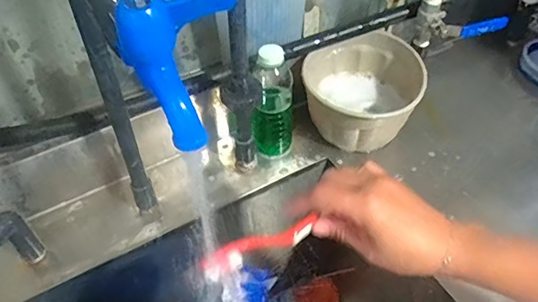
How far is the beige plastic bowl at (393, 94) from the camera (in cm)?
69.9
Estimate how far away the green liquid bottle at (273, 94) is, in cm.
65.5
